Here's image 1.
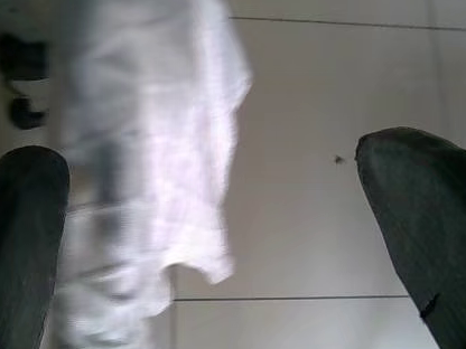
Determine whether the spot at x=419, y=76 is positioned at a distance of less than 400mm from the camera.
no

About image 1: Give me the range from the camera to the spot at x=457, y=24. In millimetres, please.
919

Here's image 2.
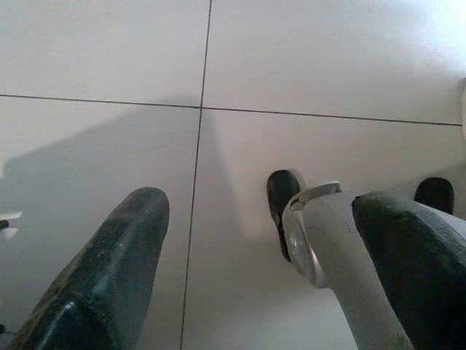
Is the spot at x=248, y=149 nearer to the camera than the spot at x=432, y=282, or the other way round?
spot at x=432, y=282

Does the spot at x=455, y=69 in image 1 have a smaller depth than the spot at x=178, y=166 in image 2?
no

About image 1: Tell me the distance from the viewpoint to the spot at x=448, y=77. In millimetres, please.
890

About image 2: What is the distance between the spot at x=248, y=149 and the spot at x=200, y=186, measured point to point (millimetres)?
125

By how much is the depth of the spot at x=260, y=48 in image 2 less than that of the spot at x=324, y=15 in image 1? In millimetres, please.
321

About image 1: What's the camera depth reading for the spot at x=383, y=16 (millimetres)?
913

